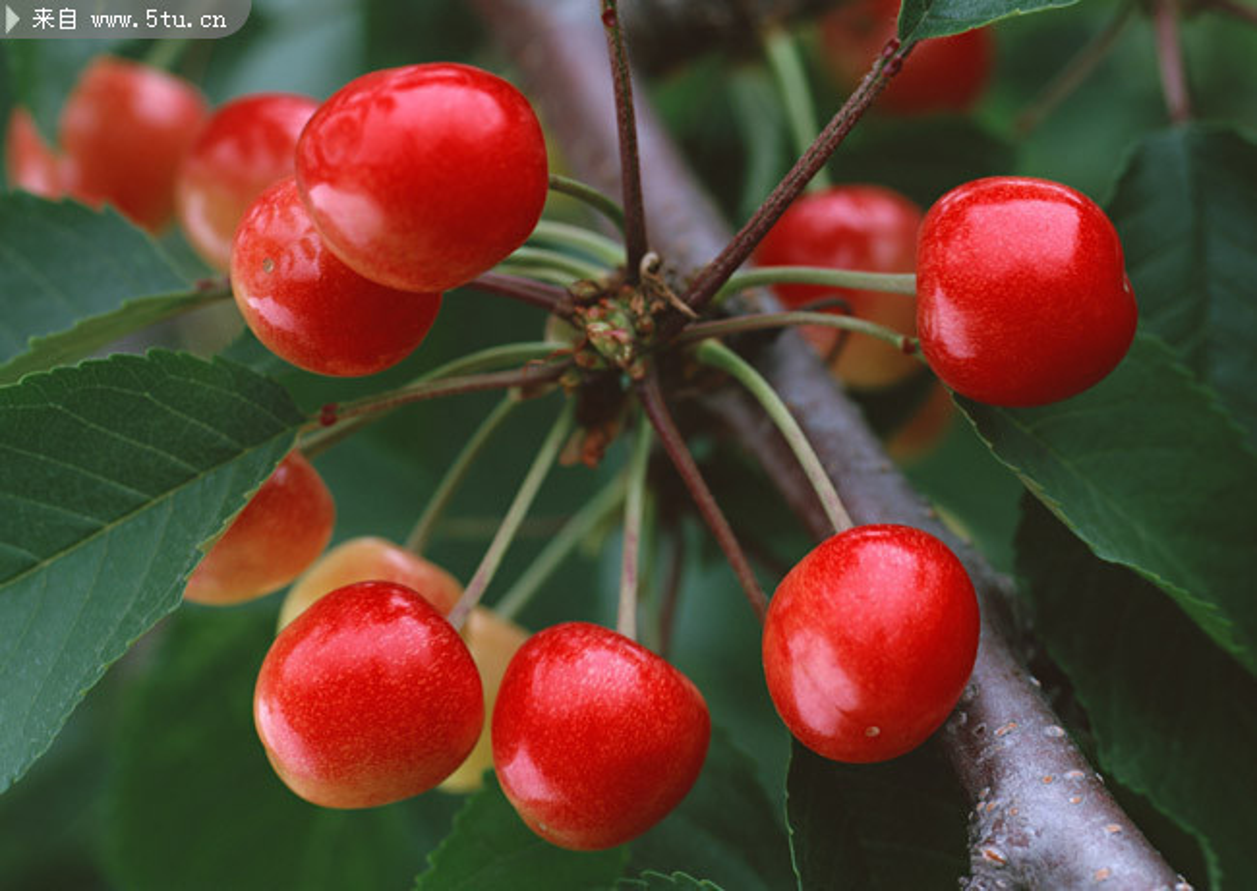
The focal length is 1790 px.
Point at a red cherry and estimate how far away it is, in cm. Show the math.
Position in the image: (424, 174)
Opposite edges: (298, 184), (546, 163)
Size in the image = √((546 - 298)² + (184 - 163)²) = 249 px
Actual size ≈ 2.1 cm
Depth = focal length · actual size / size in the image = 1790 · 2.1 / 249 = 15.1 cm
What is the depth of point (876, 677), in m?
0.149
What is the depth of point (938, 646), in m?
0.150
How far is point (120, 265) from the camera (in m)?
0.219
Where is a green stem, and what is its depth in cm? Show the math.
Position in the image: (793, 319)
Opposite edges: (685, 329), (915, 341)
Size in the image = √((915 - 685)² + (341 - 329)²) = 230 px
Actual size ≈ 2.3 cm
Depth = focal length · actual size / size in the image = 1790 · 2.3 / 230 = 17.9 cm
